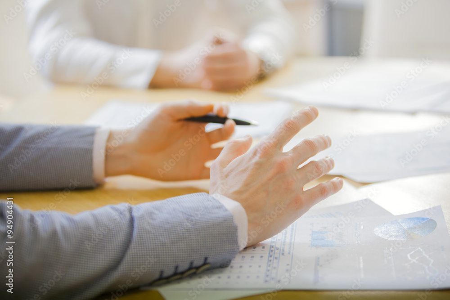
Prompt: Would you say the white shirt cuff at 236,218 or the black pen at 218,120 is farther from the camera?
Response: I think the black pen.

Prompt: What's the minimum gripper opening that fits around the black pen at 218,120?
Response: 1.3 centimetres or so.

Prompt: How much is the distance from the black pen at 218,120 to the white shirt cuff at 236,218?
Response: approx 28.3 centimetres

